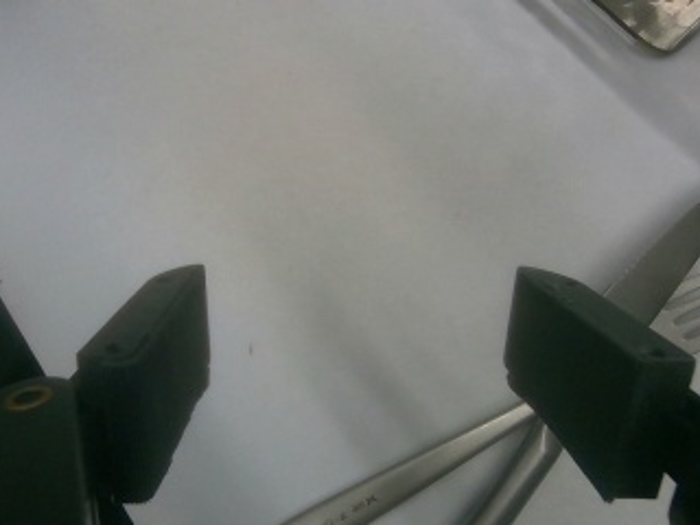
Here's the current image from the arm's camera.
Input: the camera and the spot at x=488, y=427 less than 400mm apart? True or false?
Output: true
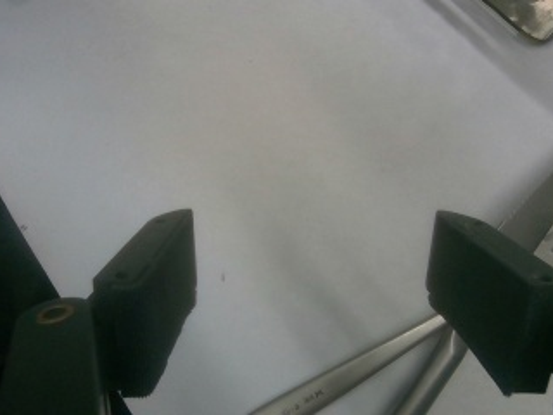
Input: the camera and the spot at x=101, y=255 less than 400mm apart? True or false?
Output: true
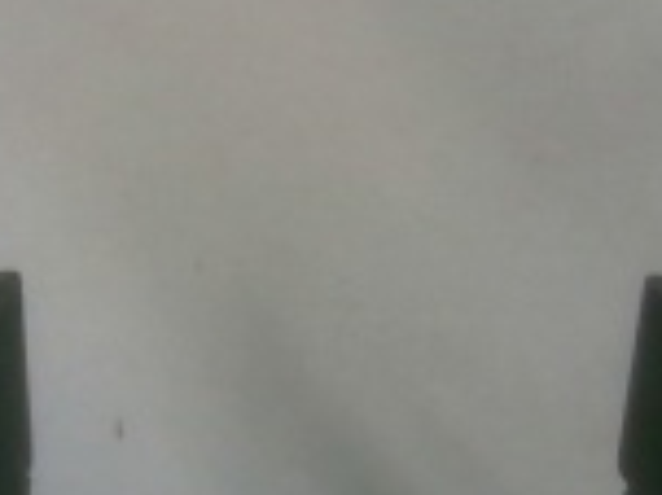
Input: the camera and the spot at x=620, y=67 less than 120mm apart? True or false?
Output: false
